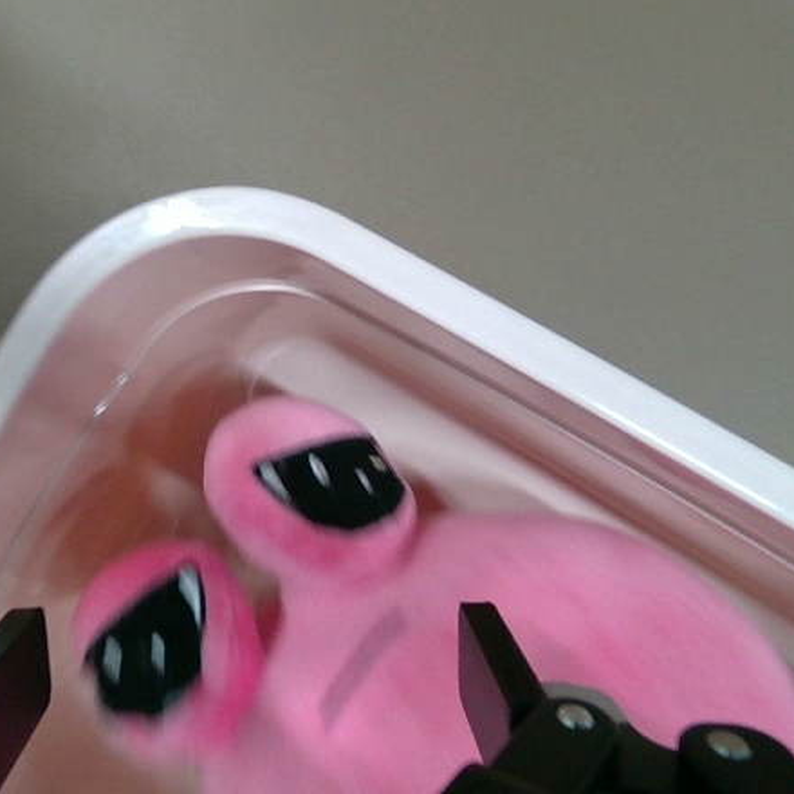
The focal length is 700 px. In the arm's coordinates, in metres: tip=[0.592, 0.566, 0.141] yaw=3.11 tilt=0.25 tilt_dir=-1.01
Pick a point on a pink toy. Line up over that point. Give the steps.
Pink toy: at (345, 704)
Going straight down, the gripper lands at: (289, 571)
Gap right in the picture ≈ 0.017 m
Gap up in the picture ≈ -0.039 m
Picture right, in the arm's axes = (cos(yaw), sin(yaw)) = (cos(3.11), sin(3.11)) = (-1.000, 0.032)
Picture up, in the arm's axes = (-sin(yaw), cos(yaw)) = (-0.032, -1.000)
Move = gap right * picture right + gap up * picture up = 0.017 * (-1.000, 0.032) + (-0.039) * (-0.032, -1.000) = (-0.016, 0.040) m
New position = tip + move = (0.592, 0.566) + (-0.016, 0.040) = (0.576, 0.606) m
Length of the move = sqrt((-0.016)^2 + 0.040^2) = 0.043 m
Lined up before moving (within 0.02 m)? 0.043 >= 0.02, so no
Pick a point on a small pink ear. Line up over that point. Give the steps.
Small pink ear: at (278, 432)
Going straight down, the gripper lands at: (289, 571)
Gap right in the picture ≈ -0.003 m
Gap up in the picture ≈ 0.043 m
Picture right, in the arm's axes = (cos(yaw), sin(yaw)) = (cos(3.11), sin(3.11)) = (-1.000, 0.032)
Picture up, in the arm's axes = (-sin(yaw), cos(yaw)) = (-0.032, -1.000)
Move = gap right * picture right + gap up * picture up = -0.003 * (-1.000, 0.032) + 0.043 * (-0.032, -1.000) = (0.002, -0.043) m
New position = tip + move = (0.592, 0.566) + (0.002, -0.043) = (0.594, 0.523) m
Length of the move = sqrt(0.002^2 + (-0.043)^2) = 0.043 m
Lined up before moving (within 0.02 m)? 0.043 >= 0.02, so no
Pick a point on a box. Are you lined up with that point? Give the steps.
Box: at (210, 298)
Going straight down, the gripper lands at: (289, 571)
Gap right in the picture ≈ -0.022 m
Gap up in the picture ≈ 0.085 m
Picture right, in the arm's axes = (cos(yaw), sin(yaw)) = (cos(3.11), sin(3.11)) = (-1.000, 0.032)
Picture up, in the arm's axes = (-sin(yaw), cos(yaw)) = (-0.032, -1.000)
Move = gap right * picture right + gap up * picture up = -0.022 * (-1.000, 0.032) + 0.085 * (-0.032, -1.000) = (0.019, -0.086) m
New position = tip + move = (0.592, 0.566) + (0.019, -0.086) = (0.611, 0.480) m
Length of the move = sqrt(0.019^2 + (-0.086)^2) = 0.088 m
Lined up (within 0.02 m)? 0.088 >= 0.02, so no
